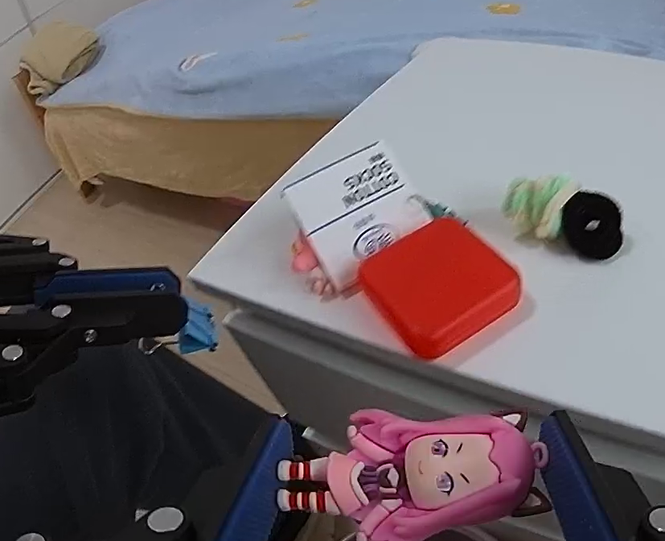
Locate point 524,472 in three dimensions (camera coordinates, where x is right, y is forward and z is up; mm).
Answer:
(41, 96, -44)

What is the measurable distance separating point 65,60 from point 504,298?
1.574 meters

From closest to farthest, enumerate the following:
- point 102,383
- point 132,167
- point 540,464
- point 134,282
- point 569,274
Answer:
1. point 540,464
2. point 134,282
3. point 569,274
4. point 102,383
5. point 132,167

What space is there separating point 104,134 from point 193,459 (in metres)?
1.090

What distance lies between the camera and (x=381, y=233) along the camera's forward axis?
0.265m

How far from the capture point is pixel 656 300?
0.202 metres

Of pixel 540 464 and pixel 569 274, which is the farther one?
pixel 569 274

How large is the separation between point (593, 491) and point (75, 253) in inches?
62.74

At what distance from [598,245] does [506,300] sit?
62mm

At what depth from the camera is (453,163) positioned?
0.325m

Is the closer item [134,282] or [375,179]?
[134,282]

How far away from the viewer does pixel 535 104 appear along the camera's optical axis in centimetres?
35.5

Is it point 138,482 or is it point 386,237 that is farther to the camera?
point 138,482

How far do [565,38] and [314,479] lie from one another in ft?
2.038

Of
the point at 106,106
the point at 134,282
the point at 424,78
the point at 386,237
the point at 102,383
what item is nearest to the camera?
the point at 134,282

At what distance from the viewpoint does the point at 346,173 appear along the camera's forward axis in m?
0.270

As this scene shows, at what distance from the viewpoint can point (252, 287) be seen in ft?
0.962

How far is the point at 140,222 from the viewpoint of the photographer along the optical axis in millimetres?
1390

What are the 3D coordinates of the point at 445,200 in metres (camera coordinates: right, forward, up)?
(0.069, 0.298, 0.043)

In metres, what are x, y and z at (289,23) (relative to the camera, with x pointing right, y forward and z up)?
(-0.107, 0.969, 0.526)

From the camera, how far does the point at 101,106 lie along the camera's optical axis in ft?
3.601

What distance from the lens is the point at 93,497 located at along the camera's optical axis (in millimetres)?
259

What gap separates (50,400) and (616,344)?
309 mm
